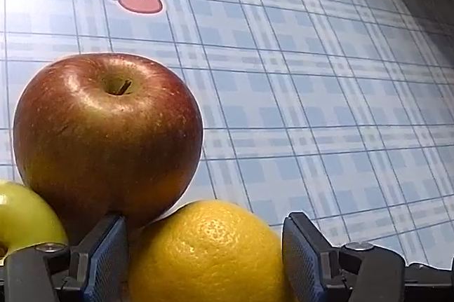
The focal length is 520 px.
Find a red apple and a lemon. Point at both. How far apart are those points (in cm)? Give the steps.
Red apple: at (106, 135), depth ≈ 15.7 cm
Lemon: at (207, 281), depth ≈ 14.3 cm
Gap across the image ≈ 5.1 cm
Depth gap = 15.7 - 14.3 = 1.4 cm
Distance = √(gap across the image² + depth gap²) = √(5.1² + 1.4²) = 5.3 cm
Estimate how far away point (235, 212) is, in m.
0.165
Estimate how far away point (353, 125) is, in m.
0.293
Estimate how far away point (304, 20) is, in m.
0.328
